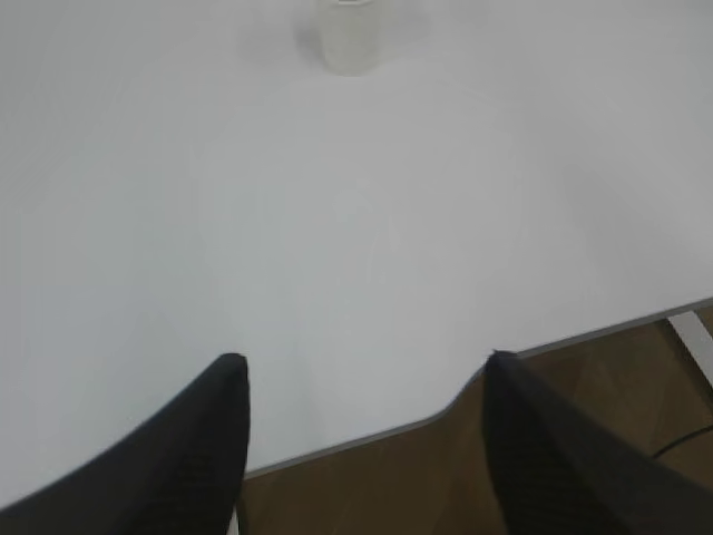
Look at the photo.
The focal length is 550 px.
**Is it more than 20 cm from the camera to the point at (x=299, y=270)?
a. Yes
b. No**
a

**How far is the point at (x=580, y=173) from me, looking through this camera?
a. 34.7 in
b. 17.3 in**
b

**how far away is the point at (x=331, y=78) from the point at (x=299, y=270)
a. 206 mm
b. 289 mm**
a

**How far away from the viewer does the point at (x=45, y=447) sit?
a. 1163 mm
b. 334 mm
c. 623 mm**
b

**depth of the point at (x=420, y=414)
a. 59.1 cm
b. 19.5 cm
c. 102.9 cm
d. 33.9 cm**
d

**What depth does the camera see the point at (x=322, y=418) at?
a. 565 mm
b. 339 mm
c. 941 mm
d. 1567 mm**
b

